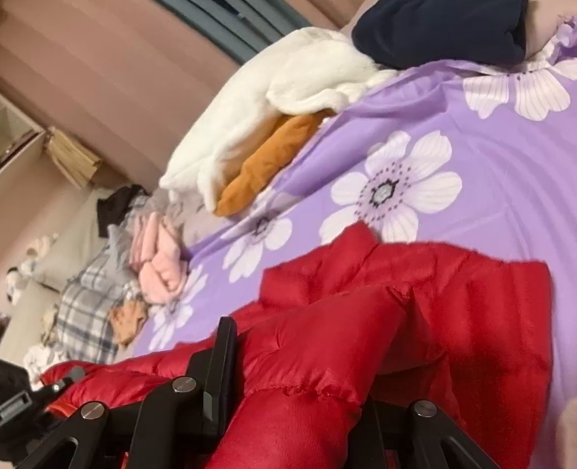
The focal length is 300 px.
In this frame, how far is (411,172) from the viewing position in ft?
1.276

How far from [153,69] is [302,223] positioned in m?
1.175

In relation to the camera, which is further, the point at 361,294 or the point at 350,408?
the point at 361,294

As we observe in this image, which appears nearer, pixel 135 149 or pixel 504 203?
pixel 504 203

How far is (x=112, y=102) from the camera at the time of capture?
1262 millimetres

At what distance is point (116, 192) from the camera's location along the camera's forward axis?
1492mm

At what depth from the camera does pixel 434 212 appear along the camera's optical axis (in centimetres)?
31.9

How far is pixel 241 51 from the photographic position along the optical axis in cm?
110.6

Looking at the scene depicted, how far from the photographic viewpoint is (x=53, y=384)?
0.687 feet

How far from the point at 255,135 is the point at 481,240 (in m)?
0.462

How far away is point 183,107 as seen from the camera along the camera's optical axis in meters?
1.325

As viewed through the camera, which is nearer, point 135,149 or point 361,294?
point 361,294

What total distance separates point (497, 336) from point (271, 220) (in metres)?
0.516

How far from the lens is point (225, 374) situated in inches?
3.31

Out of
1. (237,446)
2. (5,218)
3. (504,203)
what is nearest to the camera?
(237,446)

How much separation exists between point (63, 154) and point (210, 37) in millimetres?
1075

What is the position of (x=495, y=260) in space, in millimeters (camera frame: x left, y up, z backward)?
(-167, -18, -201)

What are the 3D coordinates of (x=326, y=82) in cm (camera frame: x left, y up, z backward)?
(-7.6, 27.7, -50.4)

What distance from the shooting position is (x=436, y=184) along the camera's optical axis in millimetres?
339

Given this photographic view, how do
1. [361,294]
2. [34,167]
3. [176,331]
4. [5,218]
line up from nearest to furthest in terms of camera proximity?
[361,294] → [176,331] → [5,218] → [34,167]

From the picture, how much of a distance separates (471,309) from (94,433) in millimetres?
220

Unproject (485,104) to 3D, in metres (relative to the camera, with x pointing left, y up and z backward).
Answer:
(-0.279, 0.182, -0.330)

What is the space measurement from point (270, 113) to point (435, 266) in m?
0.446
